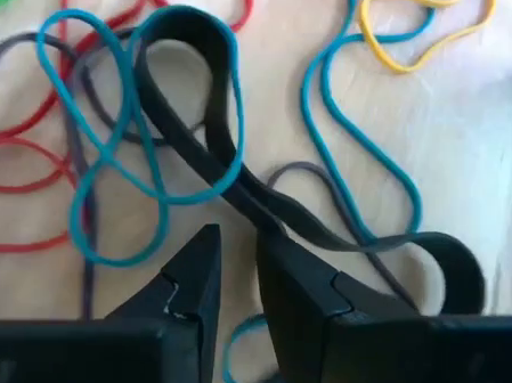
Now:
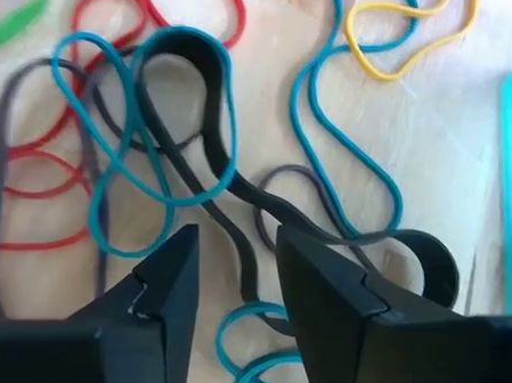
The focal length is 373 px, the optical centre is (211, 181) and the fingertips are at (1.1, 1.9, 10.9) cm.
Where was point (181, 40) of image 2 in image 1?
[184, 21]
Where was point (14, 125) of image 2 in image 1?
out of view
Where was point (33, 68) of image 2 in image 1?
[14, 44]
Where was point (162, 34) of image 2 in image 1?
[163, 14]
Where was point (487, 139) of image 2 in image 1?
[509, 140]
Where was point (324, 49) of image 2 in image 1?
[337, 38]
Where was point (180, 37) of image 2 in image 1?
[183, 17]
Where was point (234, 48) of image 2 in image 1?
[241, 32]
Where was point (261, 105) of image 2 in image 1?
[270, 96]
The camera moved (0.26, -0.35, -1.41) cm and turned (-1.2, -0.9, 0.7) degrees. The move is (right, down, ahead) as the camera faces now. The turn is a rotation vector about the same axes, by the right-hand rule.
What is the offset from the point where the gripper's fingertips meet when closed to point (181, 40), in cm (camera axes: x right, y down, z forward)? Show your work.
In image 1: (184, 21)
Lens distortion: small
Without the rotation = (184, 21) rotated by (1.2, 0.9, -0.7) degrees = (188, 12)
Disparity in y = 12 − 40 = -28 px
Pixels from centre = 12 − 181 = -169 px
Depth = (focal length × move down − pixels from centre × move ahead) ÷ disparity = (373 × (-0.35) − (-169) × (-1.41)) ÷ (-28) = (-130.55 − 238.29) ÷ (-28) = -368.84 ÷ (-28) = 13.2 cm
Right of the camera = (x − centre x) × depth ÷ focal length = (181 − 211) × 13.2 ÷ 373 = -1.1 cm
Down from the camera = (y − centre y) × depth ÷ focal length = (40 − 181) × 13.2 ÷ 373 = -5.0 cm
From the fingertips = (right, down, depth) − fingertips = (-1.1, -5.0, 13.2) − (1.1, 1.9, 10.9) = (-2.2, -6.9, 2.3) cm
Between the fingers? no
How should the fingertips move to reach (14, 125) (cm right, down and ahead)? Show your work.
In image 1: out of view, so can't triangulate
Depth ≈ 11.7 cm
Right of the camera = (x − centre x) × depth ÷ focal length = (14 − 211) × 11.7 ÷ 373 = -6.2 cm
Down from the camera = (y − centre y) × depth ÷ focal length = (125 − 181) × 11.7 ÷ 373 = -1.8 cm
From the fingertips = (right, down, depth) − fingertips = (-6.2, -1.8, 11.7) − (1.1, 1.9, 10.9) = (-7.3, -3.7, 0.8) cm
Between the fingers? no
